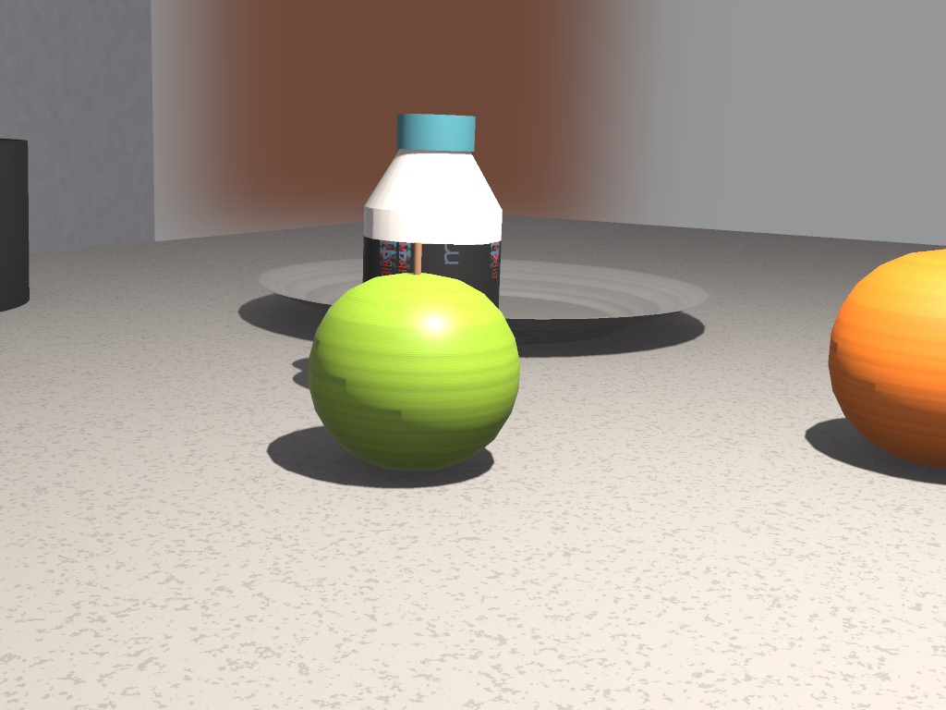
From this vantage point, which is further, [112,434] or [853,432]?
[853,432]

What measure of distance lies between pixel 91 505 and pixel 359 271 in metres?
0.441

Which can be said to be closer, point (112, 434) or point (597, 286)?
point (112, 434)

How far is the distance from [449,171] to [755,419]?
0.517ft

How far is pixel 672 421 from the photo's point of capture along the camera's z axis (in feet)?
1.462

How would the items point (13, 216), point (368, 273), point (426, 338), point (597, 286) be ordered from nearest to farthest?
point (426, 338), point (368, 273), point (13, 216), point (597, 286)

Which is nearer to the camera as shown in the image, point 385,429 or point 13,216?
point 385,429

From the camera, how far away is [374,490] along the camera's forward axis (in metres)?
0.346

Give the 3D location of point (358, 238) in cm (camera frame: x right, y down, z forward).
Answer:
(-11.7, -12.0, 116.2)

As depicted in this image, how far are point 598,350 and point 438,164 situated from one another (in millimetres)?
200

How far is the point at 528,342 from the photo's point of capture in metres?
0.596

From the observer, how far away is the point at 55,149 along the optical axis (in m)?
5.298

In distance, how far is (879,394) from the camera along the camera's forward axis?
1.221 ft

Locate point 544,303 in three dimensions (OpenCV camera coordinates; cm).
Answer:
(4.6, -3.3, 72.1)

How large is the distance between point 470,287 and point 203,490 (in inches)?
4.08

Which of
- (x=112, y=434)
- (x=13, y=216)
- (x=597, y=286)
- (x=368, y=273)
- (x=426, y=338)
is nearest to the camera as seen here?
(x=426, y=338)

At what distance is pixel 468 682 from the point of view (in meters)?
0.226

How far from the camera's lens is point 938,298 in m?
0.363

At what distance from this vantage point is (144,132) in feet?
19.220

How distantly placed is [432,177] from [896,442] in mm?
187

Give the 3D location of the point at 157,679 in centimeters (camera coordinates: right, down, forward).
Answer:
(-6.2, 6.4, 22.3)

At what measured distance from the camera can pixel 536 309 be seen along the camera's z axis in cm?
69.6

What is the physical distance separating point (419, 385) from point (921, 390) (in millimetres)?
162
